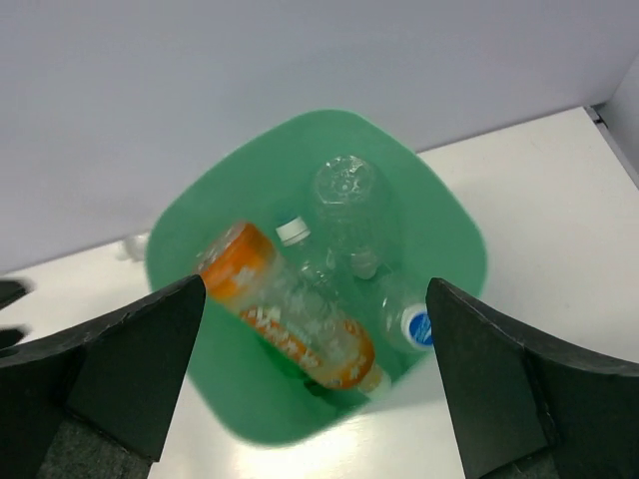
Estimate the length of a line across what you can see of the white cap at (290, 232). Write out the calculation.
Physical size ≈ 2.8 cm
Edge pixels: (281, 238), (306, 224)
Apparent size = √((306 - 281)² + (238 - 224)²) = 29 px
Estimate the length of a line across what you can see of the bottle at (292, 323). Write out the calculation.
Physical size ≈ 5.7 cm
Edge pixels: (272, 345), (320, 294)
Apparent size = √((320 - 272)² + (345 - 294)²) = 70 px
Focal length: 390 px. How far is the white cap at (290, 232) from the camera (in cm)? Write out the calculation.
Distance from the camera = focal length · physical size / apparent size = 390 · 2.8 / 29 = 37.7 cm
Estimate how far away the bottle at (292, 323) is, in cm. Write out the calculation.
Distance from the camera = focal length · physical size / apparent size = 390 · 5.7 / 70 = 31.8 cm
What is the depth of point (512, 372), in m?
0.079
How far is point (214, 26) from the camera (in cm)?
33.7
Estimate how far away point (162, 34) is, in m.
0.334
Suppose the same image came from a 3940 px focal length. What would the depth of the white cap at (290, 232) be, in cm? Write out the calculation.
Distance from the camera = focal length · physical size / apparent size = 3940 · 2.8 / 29 = 380.4 cm
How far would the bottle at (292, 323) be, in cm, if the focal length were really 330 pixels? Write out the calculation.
Distance from the camera = focal length · physical size / apparent size = 330 · 5.7 / 70 = 26.9 cm
